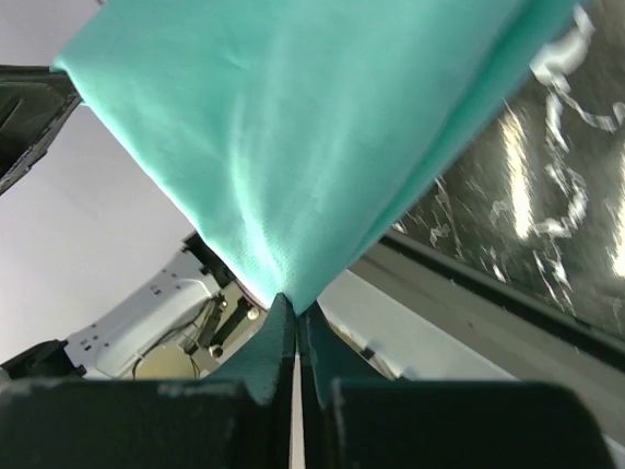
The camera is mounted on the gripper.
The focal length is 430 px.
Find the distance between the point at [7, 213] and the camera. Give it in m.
0.689

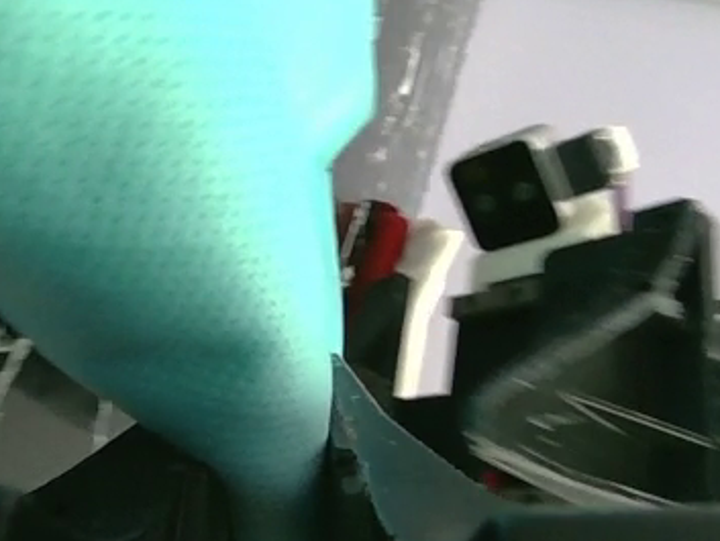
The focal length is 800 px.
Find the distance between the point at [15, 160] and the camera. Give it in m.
0.080

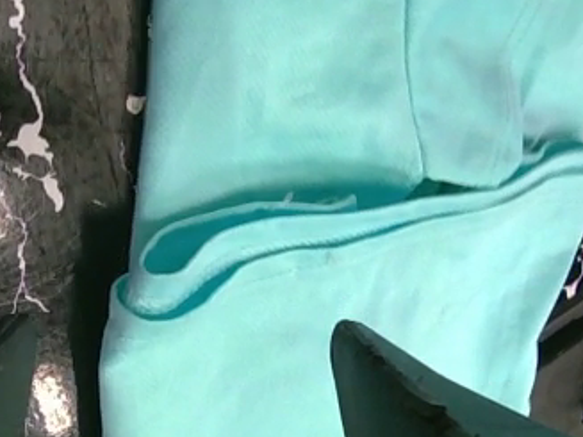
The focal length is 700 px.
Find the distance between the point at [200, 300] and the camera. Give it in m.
0.203

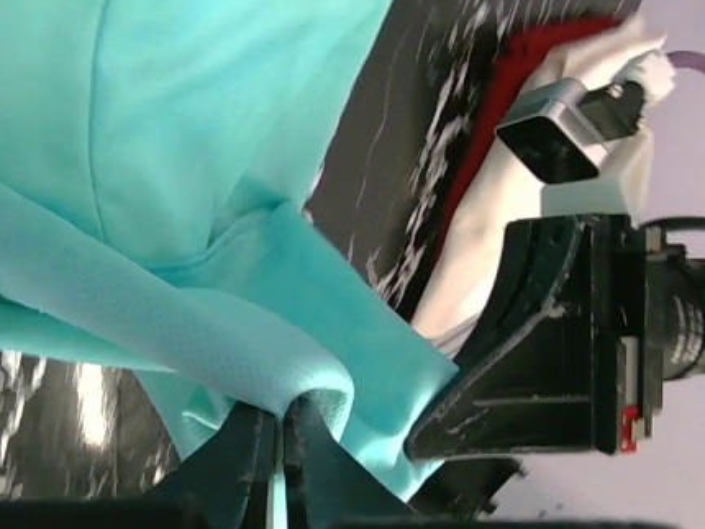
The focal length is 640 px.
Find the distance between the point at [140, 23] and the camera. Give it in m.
0.222

